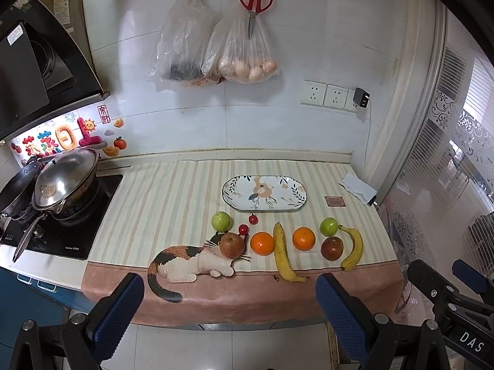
**Ignoring the half of the frame that the lidded wok is in, which half remains to look at, right or left?**
right

**To tow the lidded wok closer to the centre of the photo, which side of it should the rope be tied to, right or left?**
right

